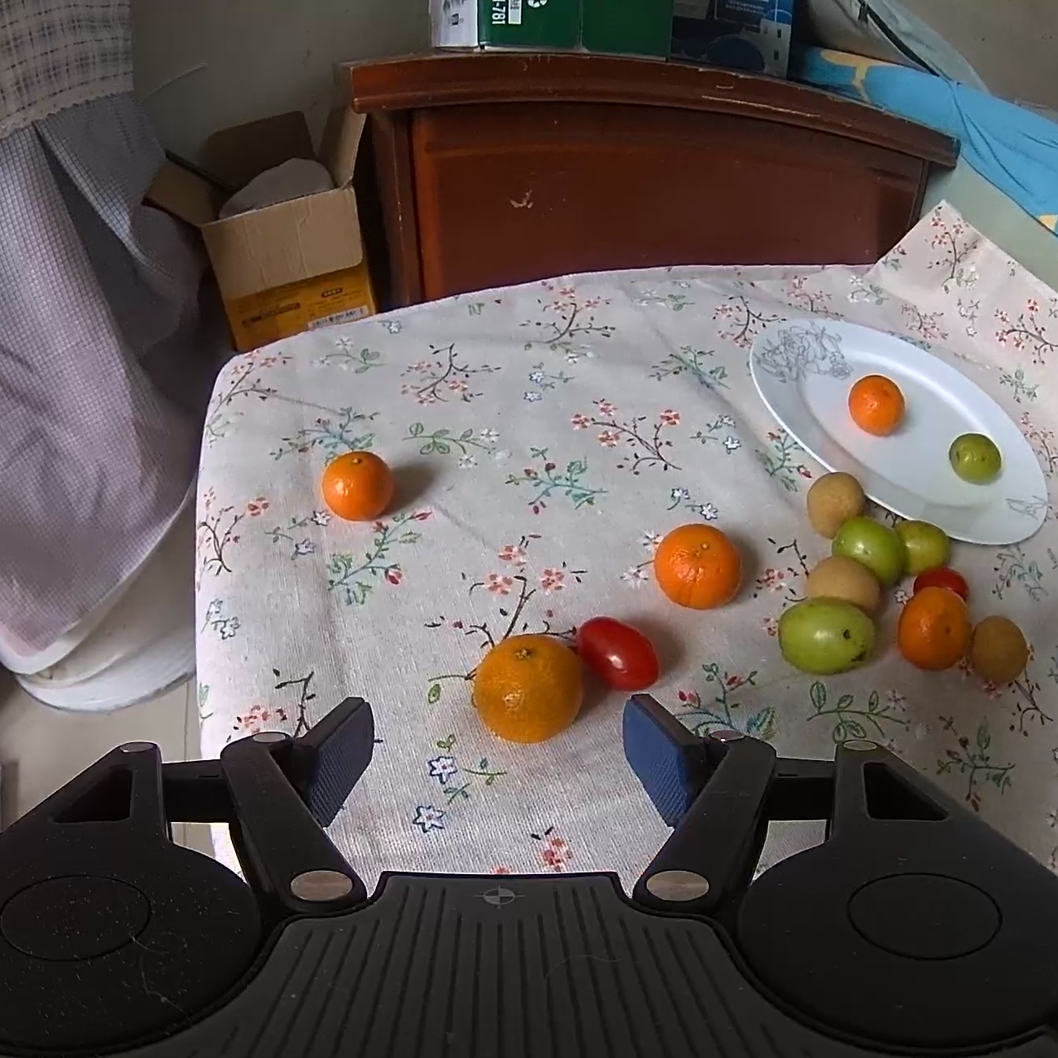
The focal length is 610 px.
Prompt: Which is farther from the spot the photo was taken from, the white plate at column 808, row 374 or the lone mandarin at column 358, row 486?
A. the white plate B. the lone mandarin
Response: A.

Prompt: Which is farther from the spot the photo was taken from, the tomato at column 618, row 650 or the open cardboard box at column 287, row 244?
A. the tomato B. the open cardboard box
Response: B.

Prompt: Teleop here, how wide is the tomato at column 618, row 650 so I can set the jaws? I need it in cm.
Response: 2.0 centimetres.

Prompt: How much distance separates the camera from the brown wooden cabinet at column 646, row 188?
A. 73.6 centimetres B. 33.8 centimetres C. 15.6 centimetres
Response: B.

Prompt: Measure the tomato at column 618, row 650 for me, longest side.
A. 3.1 centimetres B. 1.5 centimetres
Response: A.

Prompt: need width of the lone mandarin at column 358, row 486
A. 3.2 centimetres B. 2.0 centimetres C. 5.2 centimetres D. 8.4 centimetres
Response: A.

